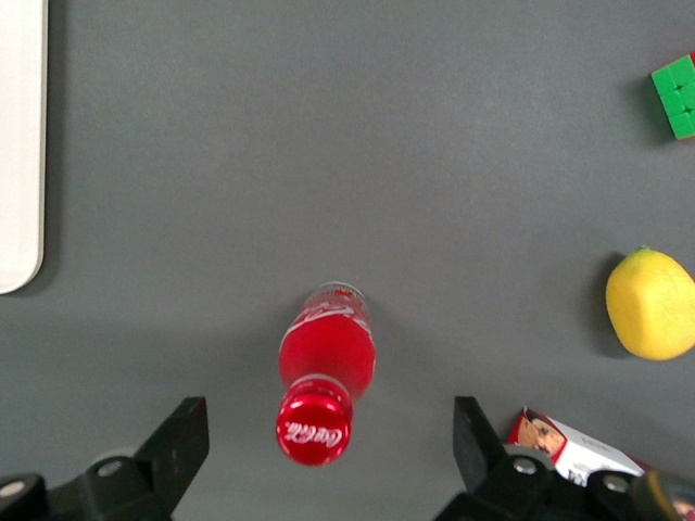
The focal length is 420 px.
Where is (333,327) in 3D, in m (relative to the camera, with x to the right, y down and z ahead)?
(-0.010, 0.034, 0.216)

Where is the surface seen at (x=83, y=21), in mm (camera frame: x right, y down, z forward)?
(-197, -176, 303)

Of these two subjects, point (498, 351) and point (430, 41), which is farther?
point (498, 351)

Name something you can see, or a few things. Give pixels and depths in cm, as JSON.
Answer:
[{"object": "bottle", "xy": [326, 359], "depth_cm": 19.4}, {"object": "pale tray", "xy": [20, 140], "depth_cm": 30.6}]

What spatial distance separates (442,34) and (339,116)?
0.099m

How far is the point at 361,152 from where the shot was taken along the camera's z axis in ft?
1.047

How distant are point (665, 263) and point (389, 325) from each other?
20.6 cm

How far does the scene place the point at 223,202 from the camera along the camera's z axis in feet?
1.047

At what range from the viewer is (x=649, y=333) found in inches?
11.76

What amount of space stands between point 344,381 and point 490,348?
19.2 centimetres

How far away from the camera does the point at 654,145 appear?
0.327 m

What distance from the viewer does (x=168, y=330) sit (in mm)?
328

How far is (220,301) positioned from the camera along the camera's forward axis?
327 mm

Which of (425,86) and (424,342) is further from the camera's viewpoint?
(424,342)

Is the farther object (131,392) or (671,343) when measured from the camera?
(131,392)

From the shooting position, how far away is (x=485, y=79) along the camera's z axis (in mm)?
317

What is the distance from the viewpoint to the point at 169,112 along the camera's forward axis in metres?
0.311

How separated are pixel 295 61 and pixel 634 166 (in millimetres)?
276
